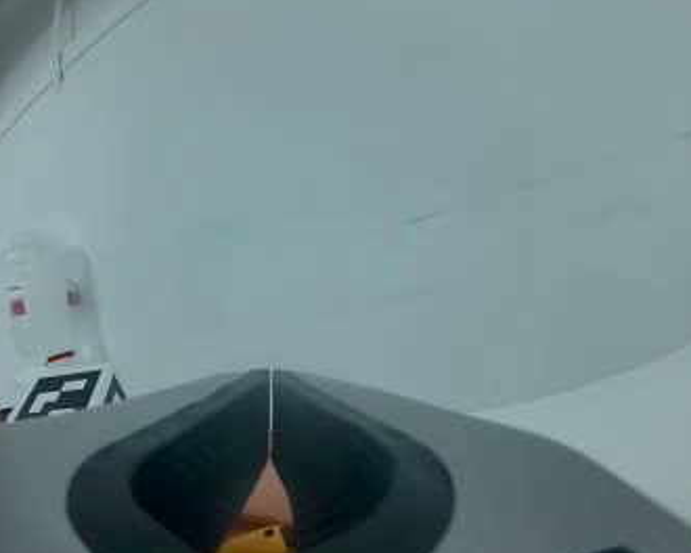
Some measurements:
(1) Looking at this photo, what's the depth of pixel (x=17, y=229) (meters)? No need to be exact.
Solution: It's roughly 1.05 meters from the lens.
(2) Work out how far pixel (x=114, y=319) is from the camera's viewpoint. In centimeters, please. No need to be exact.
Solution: Its depth is about 93 centimeters.
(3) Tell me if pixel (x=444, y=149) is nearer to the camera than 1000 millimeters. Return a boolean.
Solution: True
